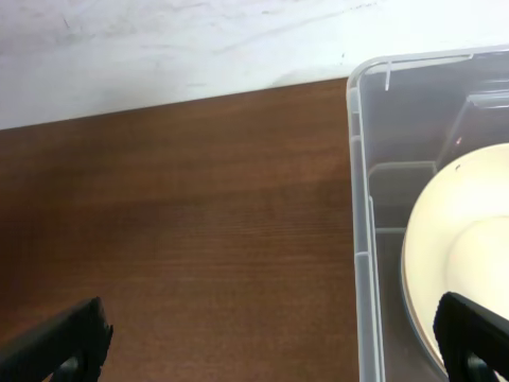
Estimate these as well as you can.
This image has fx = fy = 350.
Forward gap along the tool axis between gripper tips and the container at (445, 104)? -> 21.4 cm along the approach axis.
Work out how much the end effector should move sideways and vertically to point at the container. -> Roughly 14.0 cm to the right and 1.3 cm up.
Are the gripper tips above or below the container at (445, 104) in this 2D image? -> The gripper tips appear below the container at (445, 104) in the 2D image.
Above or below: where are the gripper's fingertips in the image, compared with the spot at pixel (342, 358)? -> In the image, the gripper's fingertips are above the spot at pixel (342, 358).
